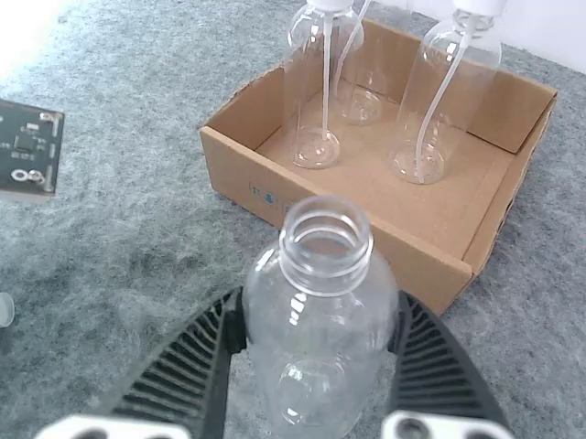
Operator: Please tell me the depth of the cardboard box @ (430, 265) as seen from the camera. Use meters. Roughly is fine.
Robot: 0.19
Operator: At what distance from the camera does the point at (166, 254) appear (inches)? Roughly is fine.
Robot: 10
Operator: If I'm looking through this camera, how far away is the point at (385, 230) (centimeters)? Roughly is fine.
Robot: 19
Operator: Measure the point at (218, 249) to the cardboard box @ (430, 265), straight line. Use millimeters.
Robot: 123
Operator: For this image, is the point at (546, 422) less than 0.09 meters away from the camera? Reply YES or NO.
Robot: NO
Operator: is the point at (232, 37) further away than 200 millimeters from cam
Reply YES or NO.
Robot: YES
